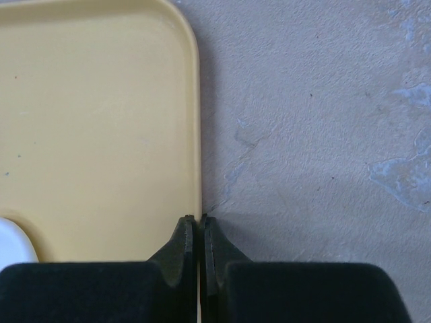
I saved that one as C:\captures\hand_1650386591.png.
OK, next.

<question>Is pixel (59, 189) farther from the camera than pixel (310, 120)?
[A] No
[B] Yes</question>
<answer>B</answer>
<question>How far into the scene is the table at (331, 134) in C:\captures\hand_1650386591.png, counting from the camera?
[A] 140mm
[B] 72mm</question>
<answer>A</answer>
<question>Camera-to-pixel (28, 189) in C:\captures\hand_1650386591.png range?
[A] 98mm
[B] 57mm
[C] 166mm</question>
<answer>C</answer>
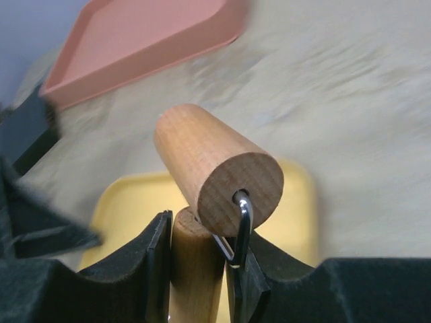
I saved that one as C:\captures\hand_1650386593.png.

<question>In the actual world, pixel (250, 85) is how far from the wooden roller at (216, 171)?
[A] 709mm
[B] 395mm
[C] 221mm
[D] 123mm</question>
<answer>C</answer>
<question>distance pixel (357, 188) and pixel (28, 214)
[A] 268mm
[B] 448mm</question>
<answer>A</answer>
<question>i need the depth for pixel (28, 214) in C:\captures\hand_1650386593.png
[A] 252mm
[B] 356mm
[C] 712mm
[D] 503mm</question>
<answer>A</answer>
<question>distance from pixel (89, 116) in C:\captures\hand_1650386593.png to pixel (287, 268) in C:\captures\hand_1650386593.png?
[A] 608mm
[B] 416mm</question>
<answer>B</answer>
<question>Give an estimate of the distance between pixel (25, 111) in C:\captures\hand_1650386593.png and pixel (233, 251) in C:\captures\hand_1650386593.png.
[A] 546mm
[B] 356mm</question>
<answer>A</answer>
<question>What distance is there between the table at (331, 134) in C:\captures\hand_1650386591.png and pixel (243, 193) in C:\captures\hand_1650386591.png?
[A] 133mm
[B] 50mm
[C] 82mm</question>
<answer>B</answer>
